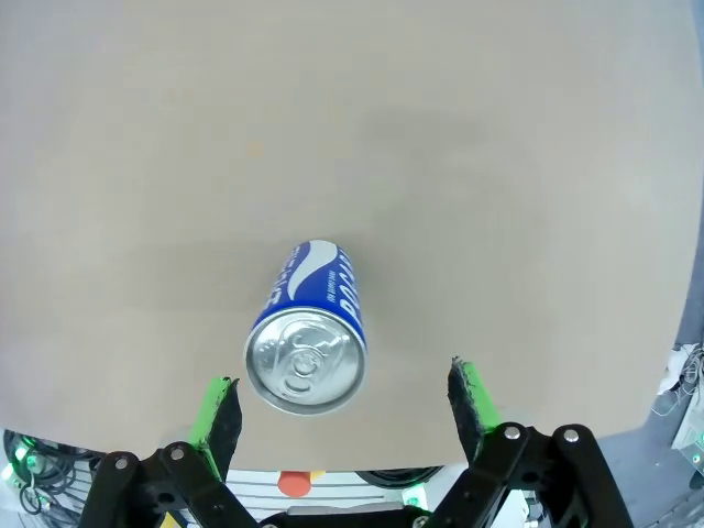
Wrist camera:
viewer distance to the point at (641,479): 156.8cm
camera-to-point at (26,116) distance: 24.0cm
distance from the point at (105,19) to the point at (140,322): 25.3cm
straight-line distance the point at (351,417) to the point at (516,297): 17.1cm
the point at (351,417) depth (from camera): 32.6cm
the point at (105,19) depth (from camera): 22.4cm
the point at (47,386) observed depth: 31.1cm
